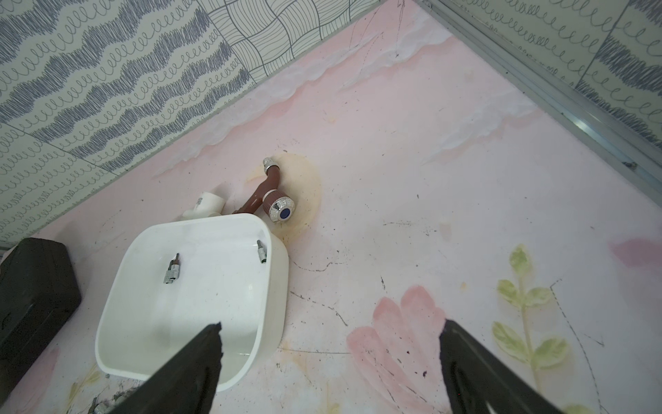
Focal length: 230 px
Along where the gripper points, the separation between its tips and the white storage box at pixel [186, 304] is 174mm.
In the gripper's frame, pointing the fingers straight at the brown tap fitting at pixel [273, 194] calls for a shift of 77mm to the left and 44mm down.
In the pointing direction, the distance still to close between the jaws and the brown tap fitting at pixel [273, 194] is 223mm.
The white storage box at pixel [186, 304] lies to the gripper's left.
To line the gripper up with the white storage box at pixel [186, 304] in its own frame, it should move 207mm to the left and 185mm down.
